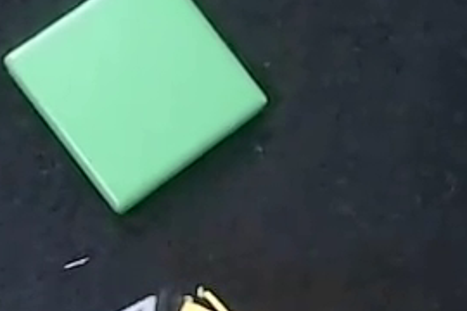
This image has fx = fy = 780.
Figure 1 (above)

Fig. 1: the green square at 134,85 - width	1.4 inches
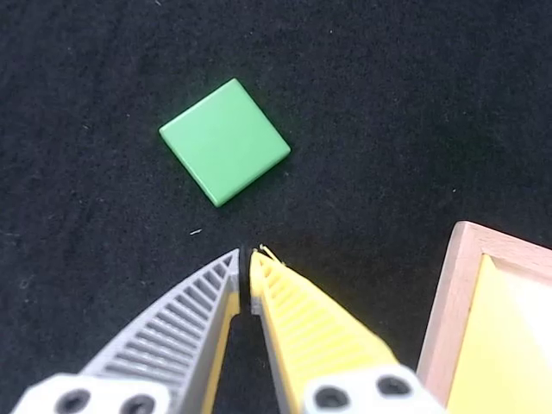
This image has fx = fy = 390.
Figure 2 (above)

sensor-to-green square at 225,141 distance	5.7 inches
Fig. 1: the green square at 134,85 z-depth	5.7 inches
